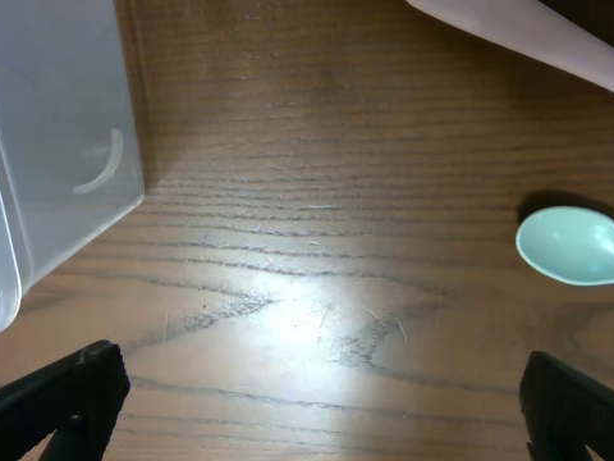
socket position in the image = not visible
measured depth of the surface at (178, 290) (cm) = 21.3
the surface at (381, 85) z-depth (cm) = 17.0
pixel of the mint spoon = (589, 250)
